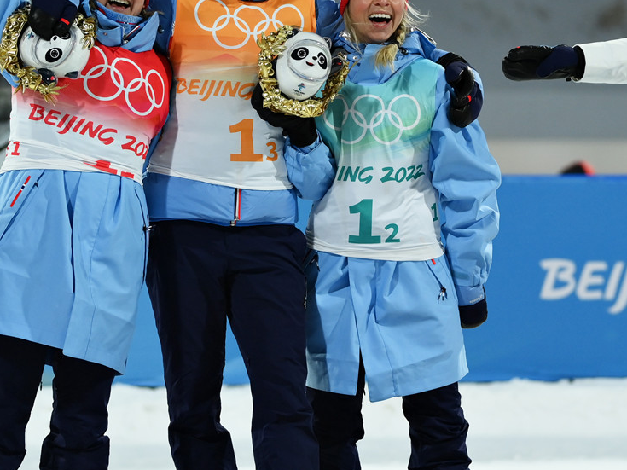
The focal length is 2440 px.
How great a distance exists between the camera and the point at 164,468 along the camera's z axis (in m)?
11.0

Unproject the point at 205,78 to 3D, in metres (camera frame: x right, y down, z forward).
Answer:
(-0.29, -0.42, 6.49)

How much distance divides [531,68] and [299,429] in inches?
55.3

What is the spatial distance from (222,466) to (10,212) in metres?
0.89

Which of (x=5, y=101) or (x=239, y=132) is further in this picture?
(x=5, y=101)

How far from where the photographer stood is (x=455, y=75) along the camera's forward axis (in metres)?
6.68

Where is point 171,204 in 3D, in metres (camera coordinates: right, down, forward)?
(-0.37, -0.08, 6.36)

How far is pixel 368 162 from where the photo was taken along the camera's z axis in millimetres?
6622

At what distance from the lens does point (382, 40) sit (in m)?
6.83

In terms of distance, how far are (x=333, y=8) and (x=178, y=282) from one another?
1.07 meters

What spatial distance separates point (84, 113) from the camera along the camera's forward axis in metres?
6.22

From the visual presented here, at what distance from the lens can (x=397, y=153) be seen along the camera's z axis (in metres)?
6.66

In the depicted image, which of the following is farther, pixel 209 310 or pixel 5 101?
pixel 5 101

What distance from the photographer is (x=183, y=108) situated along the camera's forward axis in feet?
21.2

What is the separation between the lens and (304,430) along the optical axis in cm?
616

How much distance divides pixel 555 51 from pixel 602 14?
27706 millimetres

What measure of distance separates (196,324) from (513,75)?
4.42ft

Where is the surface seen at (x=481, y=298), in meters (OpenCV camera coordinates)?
(0.47, 0.18, 6.88)

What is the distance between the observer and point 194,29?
21.4ft

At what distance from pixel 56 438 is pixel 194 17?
1.22m
